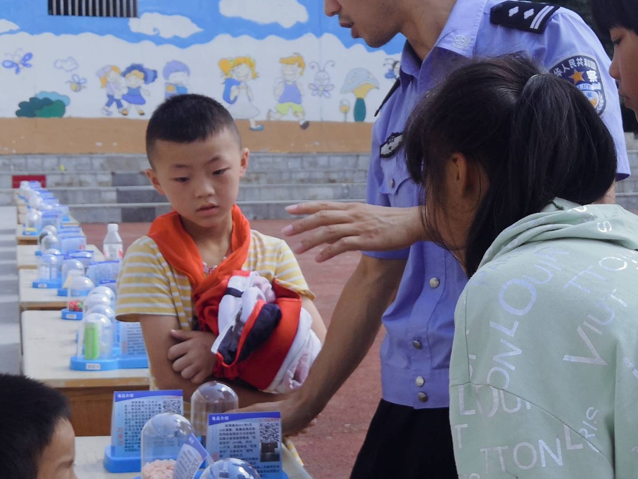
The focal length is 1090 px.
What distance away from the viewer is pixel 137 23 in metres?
19.7

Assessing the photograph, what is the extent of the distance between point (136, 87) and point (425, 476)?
59.7 feet

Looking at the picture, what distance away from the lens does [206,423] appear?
2.16 metres

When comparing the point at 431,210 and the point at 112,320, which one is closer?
the point at 431,210

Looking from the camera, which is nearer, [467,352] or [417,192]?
[467,352]

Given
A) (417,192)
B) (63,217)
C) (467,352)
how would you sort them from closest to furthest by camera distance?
(467,352)
(417,192)
(63,217)

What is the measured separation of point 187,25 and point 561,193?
62.9 feet

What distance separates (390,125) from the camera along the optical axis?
7.27ft

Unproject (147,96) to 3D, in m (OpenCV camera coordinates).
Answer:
(-3.05, -2.56, 19.72)

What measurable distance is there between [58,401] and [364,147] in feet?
62.7

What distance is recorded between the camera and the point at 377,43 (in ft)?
7.07

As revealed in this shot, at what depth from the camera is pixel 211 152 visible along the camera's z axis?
2623 mm

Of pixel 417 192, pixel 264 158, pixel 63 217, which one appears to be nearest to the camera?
pixel 417 192

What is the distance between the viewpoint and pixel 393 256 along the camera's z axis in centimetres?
217

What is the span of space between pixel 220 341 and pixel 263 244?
0.51 m

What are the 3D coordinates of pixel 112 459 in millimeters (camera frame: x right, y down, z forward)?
(-408, 438, 2195)

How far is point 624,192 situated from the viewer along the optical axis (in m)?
20.2

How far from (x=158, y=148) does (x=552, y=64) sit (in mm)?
1075

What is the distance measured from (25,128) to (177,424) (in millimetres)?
17598

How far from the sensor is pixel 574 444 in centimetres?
105

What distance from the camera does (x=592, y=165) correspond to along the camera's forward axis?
135cm

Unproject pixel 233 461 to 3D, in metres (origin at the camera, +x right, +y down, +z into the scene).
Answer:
(-0.14, 0.38, 1.86)

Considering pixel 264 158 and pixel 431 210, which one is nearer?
pixel 431 210
